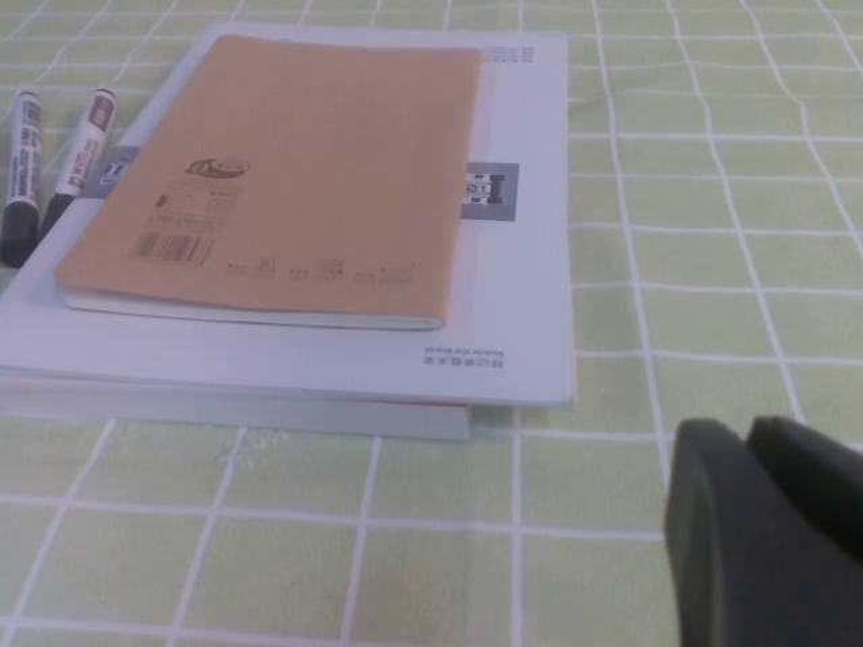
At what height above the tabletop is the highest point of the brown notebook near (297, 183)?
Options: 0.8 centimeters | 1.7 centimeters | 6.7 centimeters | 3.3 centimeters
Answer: 3.3 centimeters
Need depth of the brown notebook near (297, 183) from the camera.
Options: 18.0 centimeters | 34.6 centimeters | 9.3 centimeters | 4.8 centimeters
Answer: 34.6 centimeters
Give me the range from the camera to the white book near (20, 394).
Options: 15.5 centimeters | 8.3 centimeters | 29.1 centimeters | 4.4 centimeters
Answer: 29.1 centimeters
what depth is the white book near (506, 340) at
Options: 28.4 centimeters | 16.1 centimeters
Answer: 28.4 centimeters
